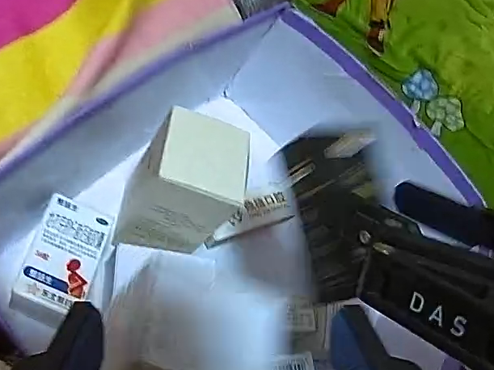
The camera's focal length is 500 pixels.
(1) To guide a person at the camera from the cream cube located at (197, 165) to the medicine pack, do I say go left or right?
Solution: left
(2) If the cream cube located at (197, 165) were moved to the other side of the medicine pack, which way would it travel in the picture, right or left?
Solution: left
